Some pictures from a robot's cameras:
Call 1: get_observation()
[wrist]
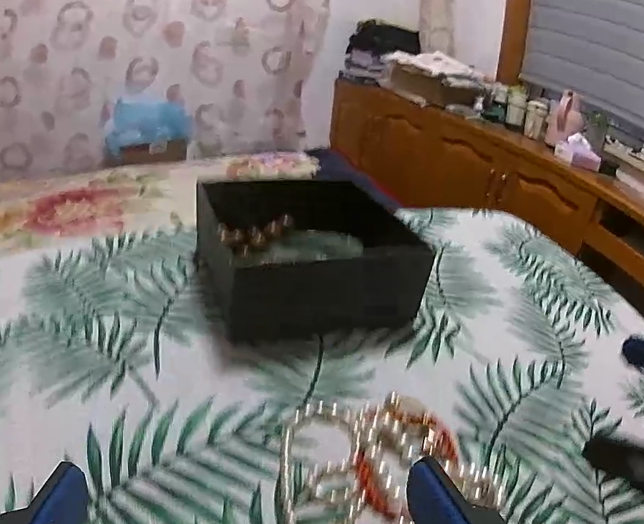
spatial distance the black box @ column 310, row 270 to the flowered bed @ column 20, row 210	1.099 metres.
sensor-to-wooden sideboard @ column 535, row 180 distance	1.362 metres.
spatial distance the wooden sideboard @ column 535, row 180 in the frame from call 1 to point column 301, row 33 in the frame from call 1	1.341 metres.
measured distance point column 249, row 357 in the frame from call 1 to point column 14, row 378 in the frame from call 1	0.138 metres.
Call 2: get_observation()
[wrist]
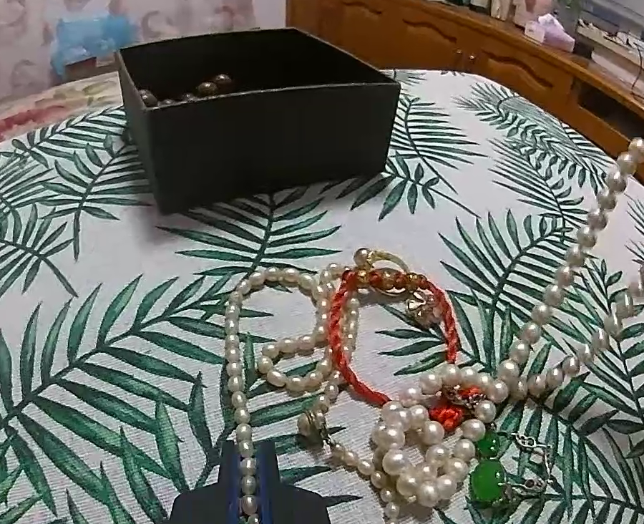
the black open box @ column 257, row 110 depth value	0.187 metres.
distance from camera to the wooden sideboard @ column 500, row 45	1.234 metres.
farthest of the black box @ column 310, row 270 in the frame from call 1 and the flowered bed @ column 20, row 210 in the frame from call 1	The flowered bed.
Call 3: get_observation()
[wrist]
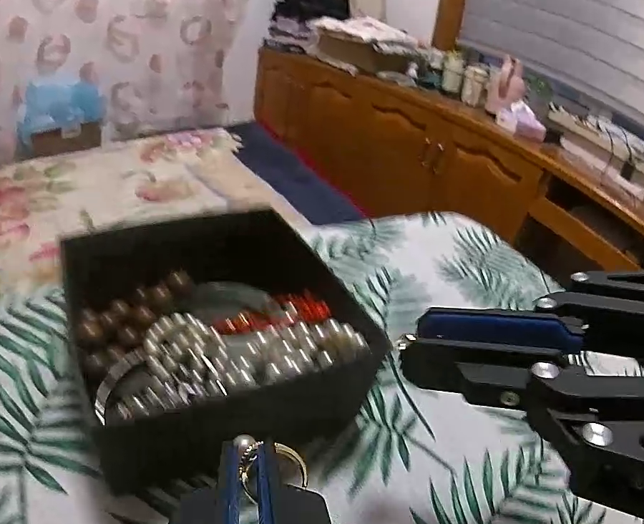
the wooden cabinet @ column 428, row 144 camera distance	1.472 metres.
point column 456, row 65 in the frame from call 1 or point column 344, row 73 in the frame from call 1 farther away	Point column 344, row 73 in the frame from call 1.
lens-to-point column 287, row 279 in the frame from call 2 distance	0.176 metres.
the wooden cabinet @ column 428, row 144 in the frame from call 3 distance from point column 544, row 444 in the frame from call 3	1.367 metres.
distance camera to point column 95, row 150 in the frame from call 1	1.837 metres.
